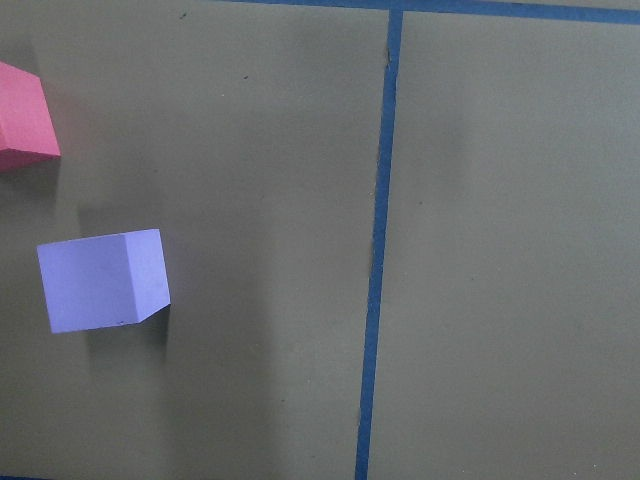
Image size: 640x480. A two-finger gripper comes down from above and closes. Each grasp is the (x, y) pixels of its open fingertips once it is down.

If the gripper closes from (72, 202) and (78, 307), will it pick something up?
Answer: No

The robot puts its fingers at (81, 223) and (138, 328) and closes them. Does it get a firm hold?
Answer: Yes

